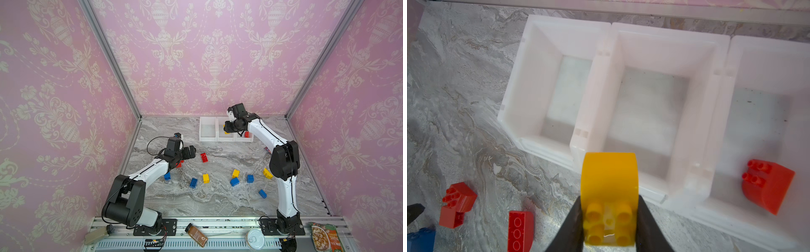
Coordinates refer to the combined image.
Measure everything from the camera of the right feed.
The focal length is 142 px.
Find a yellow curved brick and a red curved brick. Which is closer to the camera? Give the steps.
Yellow curved brick: pixel (610, 178), depth ≈ 7.9 cm
Red curved brick: pixel (769, 187), depth ≈ 15.1 cm
Comparison: 7.9 < 15.1
Closer to the camera: yellow curved brick
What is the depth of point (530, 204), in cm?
24.9
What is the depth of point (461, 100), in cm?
31.4
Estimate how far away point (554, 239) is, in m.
0.062
